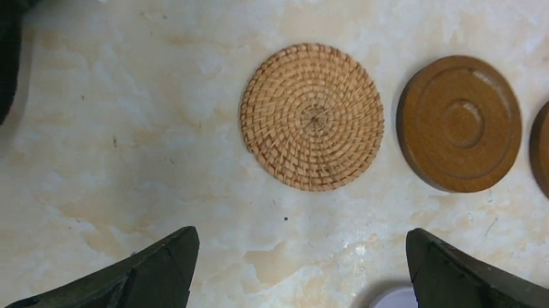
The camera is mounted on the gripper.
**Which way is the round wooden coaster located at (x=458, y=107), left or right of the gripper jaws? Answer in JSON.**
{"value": "right"}

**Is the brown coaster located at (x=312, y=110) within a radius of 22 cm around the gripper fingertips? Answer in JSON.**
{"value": true}

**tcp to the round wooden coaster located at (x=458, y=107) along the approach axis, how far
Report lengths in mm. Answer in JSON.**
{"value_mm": 154}

